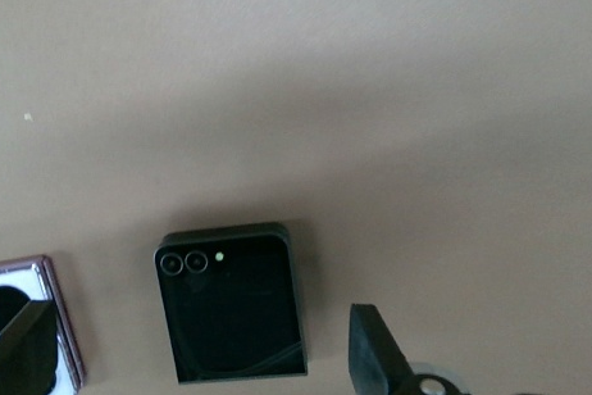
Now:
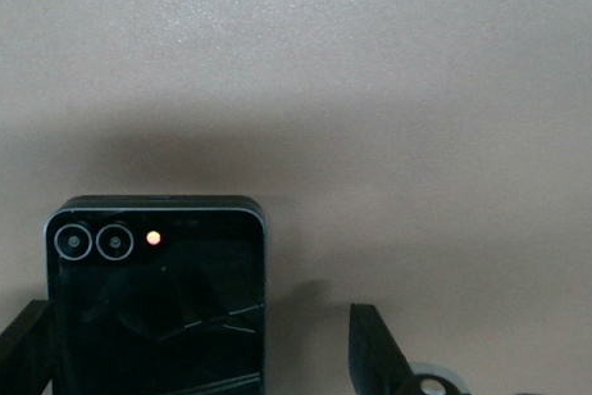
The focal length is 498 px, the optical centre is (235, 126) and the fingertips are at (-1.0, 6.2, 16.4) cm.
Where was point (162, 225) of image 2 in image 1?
[223, 247]
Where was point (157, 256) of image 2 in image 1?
[223, 267]
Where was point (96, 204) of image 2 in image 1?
[181, 238]
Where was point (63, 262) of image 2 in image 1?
[167, 276]
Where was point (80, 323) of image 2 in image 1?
[183, 310]
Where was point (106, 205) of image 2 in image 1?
[188, 239]
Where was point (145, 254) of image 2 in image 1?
[216, 267]
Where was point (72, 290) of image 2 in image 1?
[175, 291]
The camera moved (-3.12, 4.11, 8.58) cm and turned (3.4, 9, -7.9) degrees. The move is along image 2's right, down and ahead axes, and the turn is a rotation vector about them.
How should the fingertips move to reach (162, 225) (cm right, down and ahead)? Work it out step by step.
In image 1: (223, 247)
Lens distortion: small
Without the rotation = (223, 247) rotated by (-3.4, -9, 7.9) degrees = (124, 273)
Parallax in y = 273 - 225 = 48 px
Pixels from centre = 273 - 126 = 147 px
Depth = (focal length * move down - pixels from centre * move ahead) / parallax = (498 * 4.11 - 147 * 8.58) / 48 = (2046.78 - 1261.26) / 48 = 785.52 / 48 = 16.4 cm
Right of the camera = (x - centre x) * depth / focal length = (162 - 235) * 16.4 / 498 = -2.4 cm
Down from the camera = (y - centre y) * depth / focal length = (225 - 126) * 16.4 / 498 = 3.3 cm
From the fingertips = (right, down, depth) - fingertips = (-2.4, 3.3, 16.4) - (-1.0, 6.2, 16.4) = (-1.4, -2.9, 0.0) cm
Would closing now pinch that exact spot? no
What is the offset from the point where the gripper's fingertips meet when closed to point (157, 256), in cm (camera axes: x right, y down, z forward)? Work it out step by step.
In image 1: (223, 267)
Lens distortion: small
Without the rotation = (223, 267) rotated by (-3.4, -9, 7.9) degrees = (121, 294)
Parallax in y = 294 - 256 = 38 px
Pixels from centre = 294 - 126 = 168 px
Depth = (focal length * move down - pixels from centre * move ahead) / parallax = (498 * 4.11 - 168 * 8.58) / 38 = (2046.78 - 1441.44) / 38 = 605.34 / 38 = 15.9 cm
Right of the camera = (x - centre x) * depth / focal length = (157 - 235) * 15.9 / 498 = -2.5 cm
Down from the camera = (y - centre y) * depth / focal length = (256 - 126) * 15.9 / 498 = 4.2 cm
From the fingertips = (right, down, depth) - fingertips = (-2.5, 4.2, 15.9) - (-1.0, 6.2, 16.4) = (-1.5, -2.0, -0.5) cm
Would closing now pinch that exact spot? no
